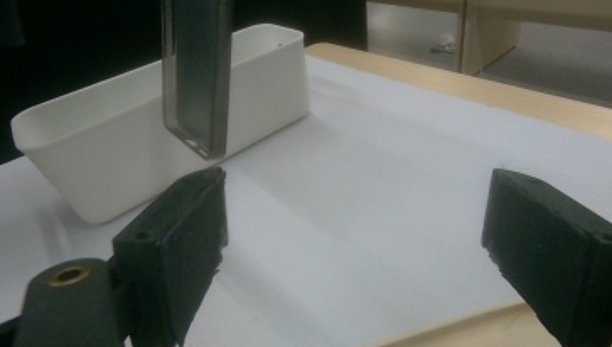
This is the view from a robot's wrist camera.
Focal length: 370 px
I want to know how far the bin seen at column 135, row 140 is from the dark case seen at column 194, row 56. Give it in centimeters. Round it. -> Approximately 13 cm.
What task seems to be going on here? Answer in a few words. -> Putting a dark, flat object in a white bin
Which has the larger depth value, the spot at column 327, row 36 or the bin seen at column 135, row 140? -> The spot at column 327, row 36.
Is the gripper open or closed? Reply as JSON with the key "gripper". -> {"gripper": "open"}
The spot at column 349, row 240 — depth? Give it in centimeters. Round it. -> Approximately 29 cm.
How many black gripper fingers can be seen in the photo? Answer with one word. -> Two
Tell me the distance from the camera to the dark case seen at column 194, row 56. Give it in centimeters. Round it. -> Approximately 23 cm.
